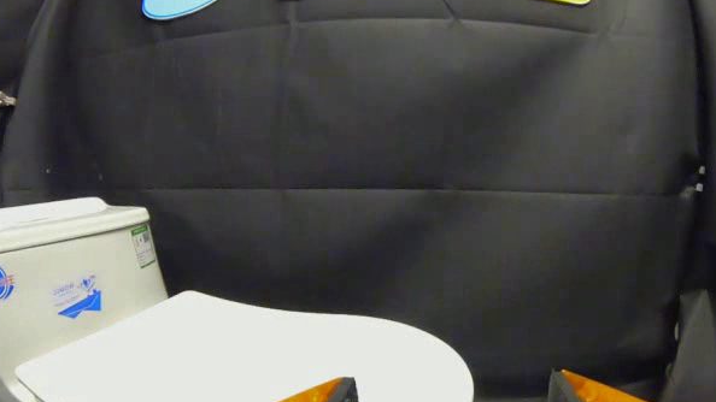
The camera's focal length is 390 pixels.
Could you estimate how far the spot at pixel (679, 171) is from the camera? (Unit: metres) 0.632 metres
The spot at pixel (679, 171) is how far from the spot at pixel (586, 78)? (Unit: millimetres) 311 millimetres
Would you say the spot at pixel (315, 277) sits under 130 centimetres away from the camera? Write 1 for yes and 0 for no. 1
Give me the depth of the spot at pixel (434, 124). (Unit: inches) 28.0 inches
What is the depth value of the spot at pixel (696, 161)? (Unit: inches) 24.5 inches
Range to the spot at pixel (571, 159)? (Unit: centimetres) 67.3 centimetres
